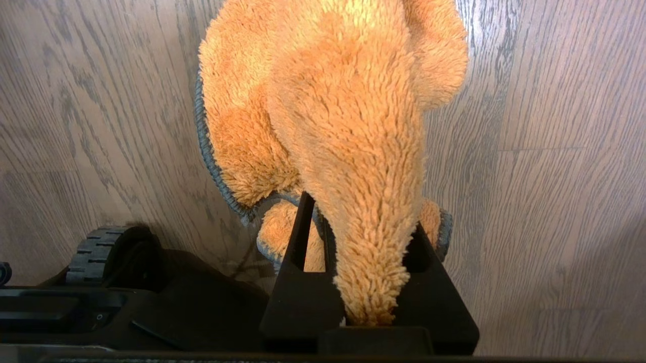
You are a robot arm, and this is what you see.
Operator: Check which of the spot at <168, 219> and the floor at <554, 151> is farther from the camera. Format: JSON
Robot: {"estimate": "spot at <168, 219>"}
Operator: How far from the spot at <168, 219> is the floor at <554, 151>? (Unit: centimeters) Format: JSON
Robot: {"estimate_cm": 58.6}
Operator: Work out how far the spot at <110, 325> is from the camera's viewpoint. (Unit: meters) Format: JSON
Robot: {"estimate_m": 0.338}
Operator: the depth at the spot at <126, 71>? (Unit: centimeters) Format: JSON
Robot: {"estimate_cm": 43.2}
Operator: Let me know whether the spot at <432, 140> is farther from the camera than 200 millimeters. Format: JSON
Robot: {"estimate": true}
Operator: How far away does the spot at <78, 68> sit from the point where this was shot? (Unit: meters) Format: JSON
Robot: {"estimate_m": 0.432}
